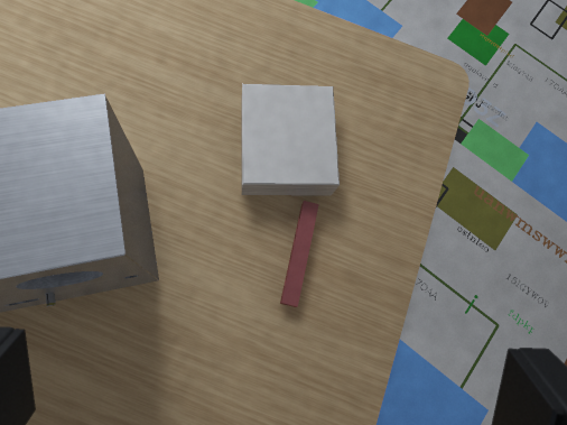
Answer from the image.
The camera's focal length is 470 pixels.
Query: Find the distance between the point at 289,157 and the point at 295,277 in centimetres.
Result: 7.9 centimeters.
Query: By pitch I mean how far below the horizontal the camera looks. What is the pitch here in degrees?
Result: 75°.
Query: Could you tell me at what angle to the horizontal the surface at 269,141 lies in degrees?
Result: 0°.
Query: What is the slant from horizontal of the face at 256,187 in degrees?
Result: 88°.
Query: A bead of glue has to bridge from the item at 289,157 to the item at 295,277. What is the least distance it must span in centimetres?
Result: 0.6 centimeters.
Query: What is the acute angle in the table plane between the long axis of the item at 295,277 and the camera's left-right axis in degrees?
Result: 77°.
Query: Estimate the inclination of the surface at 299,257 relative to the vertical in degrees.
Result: 90°.
